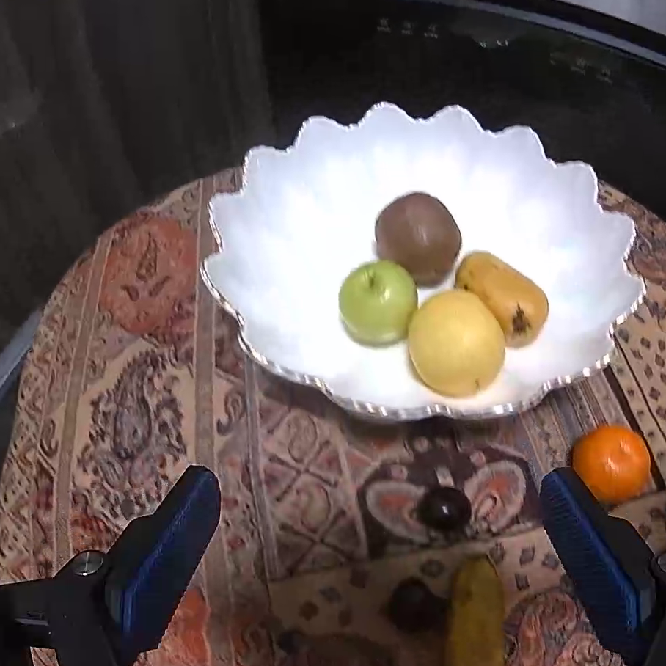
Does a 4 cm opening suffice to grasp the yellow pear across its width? no
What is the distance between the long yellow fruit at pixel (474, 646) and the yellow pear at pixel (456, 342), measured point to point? Straight line: 15.5 cm.
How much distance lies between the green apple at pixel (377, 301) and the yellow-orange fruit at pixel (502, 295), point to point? The distance is about 7.6 cm.
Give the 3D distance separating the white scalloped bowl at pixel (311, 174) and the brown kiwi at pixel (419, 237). It's about 11.4 cm.
